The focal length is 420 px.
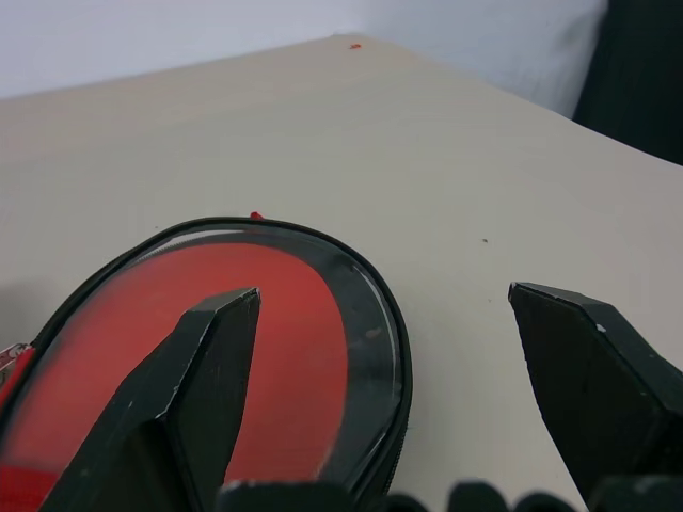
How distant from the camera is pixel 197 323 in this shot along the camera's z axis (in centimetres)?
7.5

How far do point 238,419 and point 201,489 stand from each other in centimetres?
1.8

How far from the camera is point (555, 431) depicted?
0.08 meters

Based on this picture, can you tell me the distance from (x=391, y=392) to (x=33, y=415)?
135 mm

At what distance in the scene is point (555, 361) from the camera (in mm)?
82

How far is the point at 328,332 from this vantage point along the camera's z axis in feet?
0.58

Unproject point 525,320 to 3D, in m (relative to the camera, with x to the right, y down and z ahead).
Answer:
(0.043, 0.015, 0.095)

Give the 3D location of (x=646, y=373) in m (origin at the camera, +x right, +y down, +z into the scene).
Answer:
(0.047, 0.018, 0.062)

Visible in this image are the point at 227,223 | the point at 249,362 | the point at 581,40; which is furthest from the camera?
the point at 581,40

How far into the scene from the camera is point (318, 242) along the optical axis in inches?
8.68

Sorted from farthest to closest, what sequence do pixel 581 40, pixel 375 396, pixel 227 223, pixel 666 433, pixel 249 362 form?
pixel 581 40, pixel 227 223, pixel 375 396, pixel 249 362, pixel 666 433

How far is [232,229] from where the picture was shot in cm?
23.5

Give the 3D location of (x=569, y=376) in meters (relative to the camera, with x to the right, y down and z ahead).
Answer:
(0.044, 0.022, 0.077)

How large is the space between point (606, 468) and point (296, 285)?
14.7cm

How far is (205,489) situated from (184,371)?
2.0cm

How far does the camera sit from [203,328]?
73mm

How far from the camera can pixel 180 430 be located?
2.37 inches

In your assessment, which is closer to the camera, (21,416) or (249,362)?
(249,362)

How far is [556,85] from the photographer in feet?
3.32

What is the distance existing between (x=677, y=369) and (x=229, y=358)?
75 millimetres

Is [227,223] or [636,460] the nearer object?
[636,460]

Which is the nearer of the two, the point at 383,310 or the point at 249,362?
the point at 249,362
